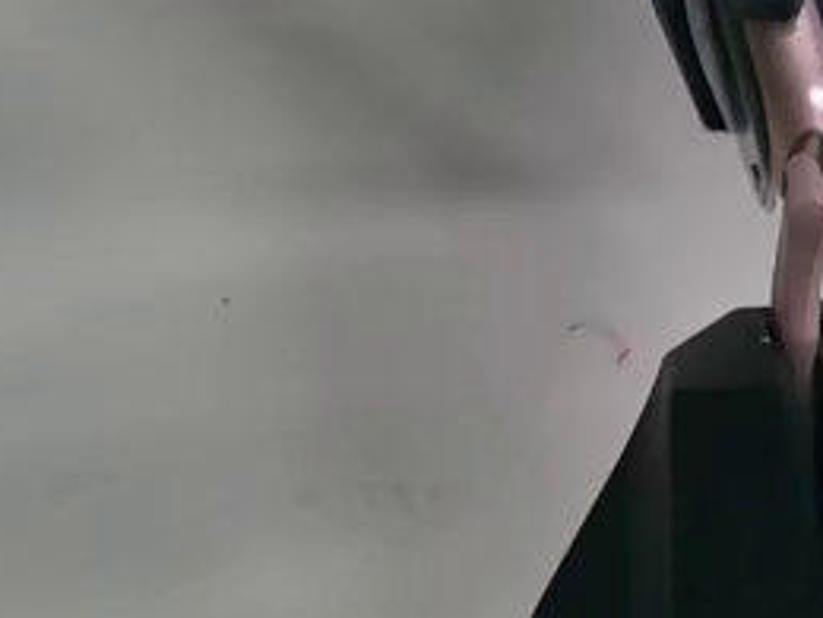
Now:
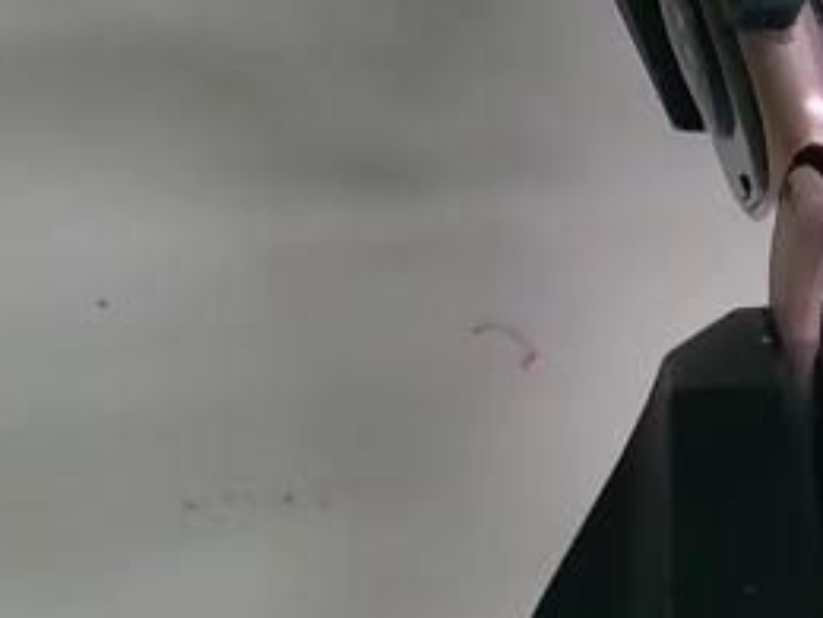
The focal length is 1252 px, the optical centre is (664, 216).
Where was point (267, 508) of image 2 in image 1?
[380, 499]
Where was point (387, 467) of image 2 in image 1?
[491, 460]
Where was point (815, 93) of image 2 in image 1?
moved
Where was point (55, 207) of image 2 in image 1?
[178, 211]
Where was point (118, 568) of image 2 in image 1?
[243, 555]
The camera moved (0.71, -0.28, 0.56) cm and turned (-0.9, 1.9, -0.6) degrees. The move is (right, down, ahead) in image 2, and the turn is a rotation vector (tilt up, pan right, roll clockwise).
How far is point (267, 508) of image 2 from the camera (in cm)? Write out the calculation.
In image 1: (380, 499)
Lens distortion: small
Corrected for the turn = (380, 499) rotated by (0.9, -1.9, 0.6) degrees = (334, 477)
Parallax in x = 334 - 267 = 67 px
Pixels from centre = 334 - 664 = -330 px
Depth = (focal length × move right - pixels from centre × move ahead) / parallax = (1252 × 0.71 - (-330) × 0.56) / 67 = (888.92 - (-184.8)) / 67 = 1073.72 / 67 = 16.0 cm
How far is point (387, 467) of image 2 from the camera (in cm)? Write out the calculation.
In image 1: (491, 460)
Lens distortion: small
Corrected for the turn = (491, 460) rotated by (0.9, -1.9, 0.6) degrees = (447, 439)
Parallax in x = 447 - 387 = 60 px
Pixels from centre = 447 - 664 = -217 px
Depth = (focal length × move right - pixels from centre × move ahead) / parallax = (1252 × 0.71 - (-217) × 0.56) / 60 = (888.92 - (-121.52)) / 60 = 1010.44 / 60 = 16.8 cm
